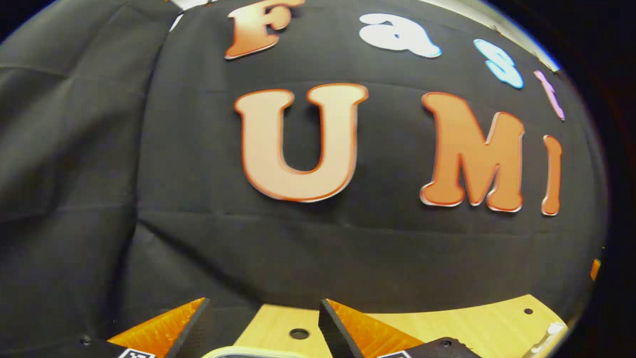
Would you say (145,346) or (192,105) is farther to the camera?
(192,105)

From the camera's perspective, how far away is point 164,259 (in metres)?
0.562

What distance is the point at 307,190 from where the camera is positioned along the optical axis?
22.40 inches

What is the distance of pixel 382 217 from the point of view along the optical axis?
570 mm

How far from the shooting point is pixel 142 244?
1.818 ft

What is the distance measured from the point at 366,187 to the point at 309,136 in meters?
0.201

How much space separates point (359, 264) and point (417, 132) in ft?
1.394

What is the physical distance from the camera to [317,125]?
56.4 cm

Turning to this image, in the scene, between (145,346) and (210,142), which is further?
(210,142)

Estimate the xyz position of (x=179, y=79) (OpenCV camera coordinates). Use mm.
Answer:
(-421, -396, 583)

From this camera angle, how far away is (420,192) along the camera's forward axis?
556 millimetres

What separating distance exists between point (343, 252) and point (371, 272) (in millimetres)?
111

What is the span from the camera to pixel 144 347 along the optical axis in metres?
0.048

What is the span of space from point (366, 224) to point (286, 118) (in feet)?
1.222

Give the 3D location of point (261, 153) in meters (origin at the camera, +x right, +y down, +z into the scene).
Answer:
(-0.142, -0.077, 0.573)

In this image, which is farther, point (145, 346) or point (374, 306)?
point (374, 306)

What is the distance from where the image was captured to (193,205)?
595mm

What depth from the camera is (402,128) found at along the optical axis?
1.811 feet

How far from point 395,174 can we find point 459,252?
34.1 centimetres

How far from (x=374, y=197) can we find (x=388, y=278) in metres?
0.272

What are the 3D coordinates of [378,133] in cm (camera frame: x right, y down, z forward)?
(15.8, -13.2, 55.5)
